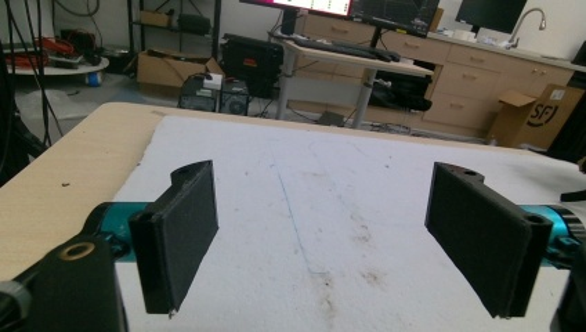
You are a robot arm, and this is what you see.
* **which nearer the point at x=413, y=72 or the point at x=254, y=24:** the point at x=413, y=72
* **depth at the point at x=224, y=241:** 0.21 m
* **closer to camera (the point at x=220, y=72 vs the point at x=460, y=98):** the point at x=220, y=72
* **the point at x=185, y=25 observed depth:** 2.52 m
